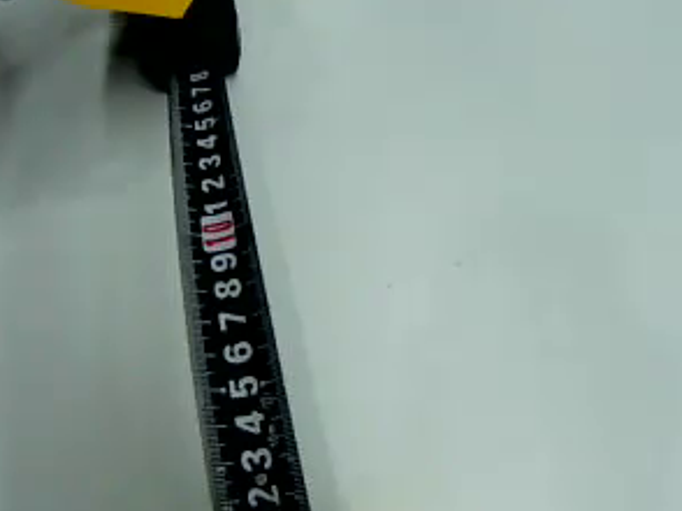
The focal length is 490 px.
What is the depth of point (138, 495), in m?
0.138
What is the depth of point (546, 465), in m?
0.128
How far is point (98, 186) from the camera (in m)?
0.184
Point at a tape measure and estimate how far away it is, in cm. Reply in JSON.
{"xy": [254, 461], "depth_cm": 12.0}
